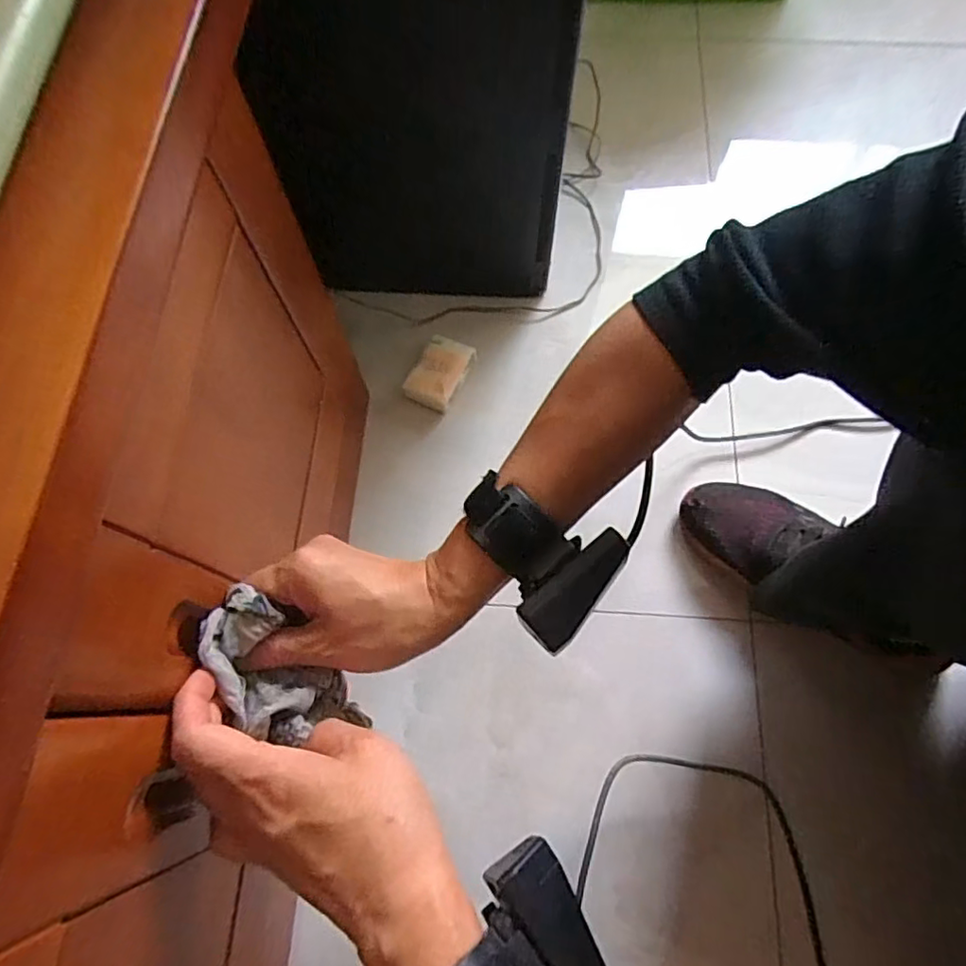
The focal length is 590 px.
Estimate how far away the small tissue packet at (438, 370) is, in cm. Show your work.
Opposite edges: (455, 341), (420, 405)
Real span ≈ 7.8 cm
Span in pixels = √((455 - 420)² + (405 - 341)²) = 73 px
Depth = focal length · real span / span in pixels = 590 · 7.8 / 73 = 63.0 cm
